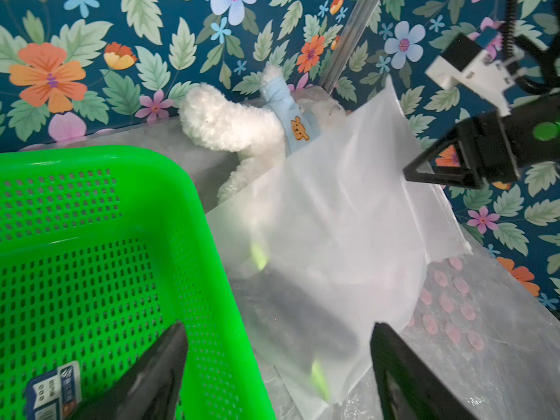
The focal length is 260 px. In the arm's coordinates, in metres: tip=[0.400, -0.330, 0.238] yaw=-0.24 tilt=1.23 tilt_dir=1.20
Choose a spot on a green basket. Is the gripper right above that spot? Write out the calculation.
Green basket: at (73, 258)
Going straight down, the gripper lands at: (214, 396)
Offset right in the picture ≈ -0.163 m
Offset up in the picture ≈ 0.109 m
Picture right, in the arm's axes = (cos(yaw), sin(yaw)) = (cos(-0.24), sin(-0.24)) = (0.971, -0.238)
Picture up, in the arm's axes = (-sin(yaw), cos(yaw)) = (0.238, 0.971)
Move = offset right · picture right + offset up · picture up = -0.163 · (0.971, -0.238) + 0.109 · (0.238, 0.971) = (-0.132, 0.145) m
New position = tip + move = (0.400, -0.330) + (-0.132, 0.145) = (0.268, -0.185) m
Distance to move = √((-0.132)² + 0.145²) = 0.196 m
Lined up (within 0.02 m)? 0.196 ≥ 0.02, so no
